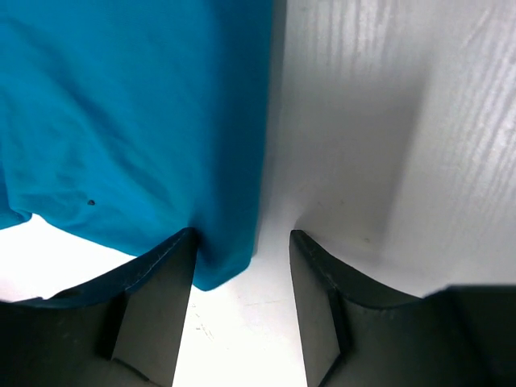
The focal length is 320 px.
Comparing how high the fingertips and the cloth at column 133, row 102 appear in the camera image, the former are lower.
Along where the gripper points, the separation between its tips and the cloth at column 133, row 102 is 2.8cm.
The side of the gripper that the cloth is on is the left.
